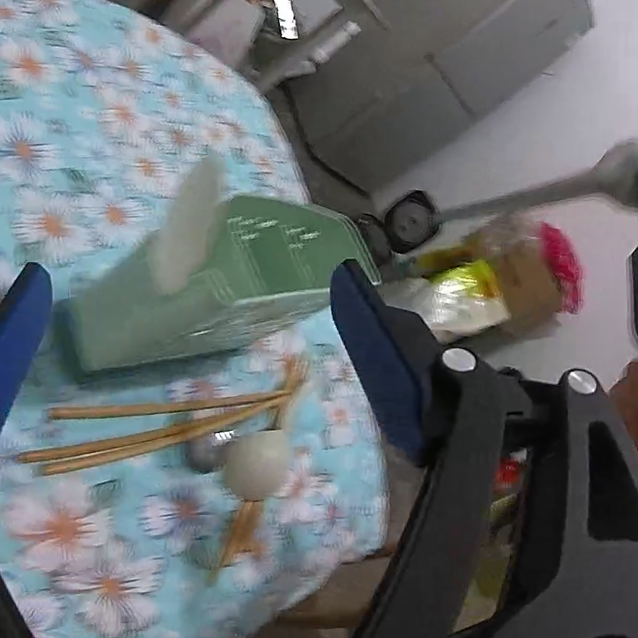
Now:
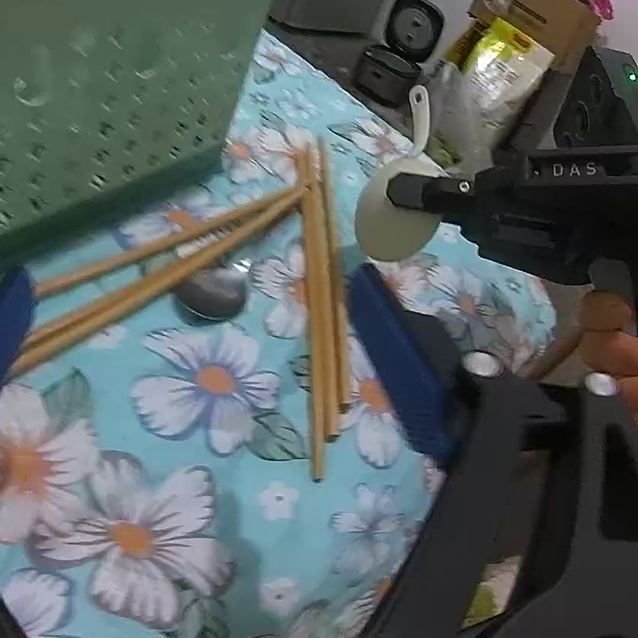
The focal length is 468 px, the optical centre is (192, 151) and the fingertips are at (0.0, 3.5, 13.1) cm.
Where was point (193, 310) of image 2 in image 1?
[192, 460]
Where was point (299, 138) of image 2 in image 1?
[294, 346]
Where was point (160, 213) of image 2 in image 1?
[196, 380]
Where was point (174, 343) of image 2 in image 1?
[174, 478]
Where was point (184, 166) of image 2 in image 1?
[222, 349]
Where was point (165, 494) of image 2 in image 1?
[138, 567]
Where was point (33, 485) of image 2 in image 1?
[68, 541]
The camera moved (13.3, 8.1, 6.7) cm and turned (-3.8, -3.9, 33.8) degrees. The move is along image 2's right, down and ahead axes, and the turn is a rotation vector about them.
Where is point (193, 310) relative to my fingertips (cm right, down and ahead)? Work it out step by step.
Same point in image 1: (192, 460)
Lens distortion: too large to triangulate
Depth ≈ 21.6 cm
Right of the camera ≈ 0.0 cm
Down from the camera ≈ 7.7 cm
From the fingertips = (right, down, depth) - fingertips = (0.0, 7.7, 21.6) - (0.0, 3.5, 13.1) = (0.0, 4.2, 8.5) cm
Would the fingertips close on that exact spot? no
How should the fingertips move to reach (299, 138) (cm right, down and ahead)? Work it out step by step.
Same point in image 1: (294, 346)
Lens distortion: too large to triangulate
Depth ≈ 37.3 cm
Right of the camera ≈ 8.7 cm
Down from the camera ≈ -1.1 cm
From the fingertips = (right, down, depth) - fingertips = (8.7, -1.1, 37.3) - (0.0, 3.5, 13.1) = (8.7, -4.6, 24.2) cm
Would the fingertips close on that exact spot? no
